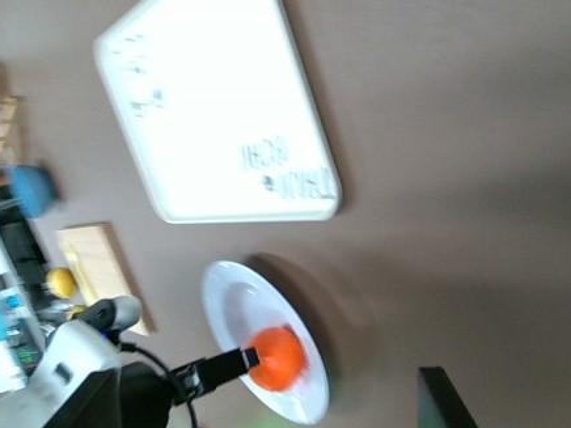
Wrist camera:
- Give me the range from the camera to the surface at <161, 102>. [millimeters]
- 634 mm
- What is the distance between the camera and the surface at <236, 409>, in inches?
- 33.8 in
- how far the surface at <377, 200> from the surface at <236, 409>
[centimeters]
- 56.6 cm
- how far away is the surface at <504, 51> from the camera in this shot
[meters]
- 0.301 m
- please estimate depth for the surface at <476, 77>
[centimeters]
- 32.2 cm
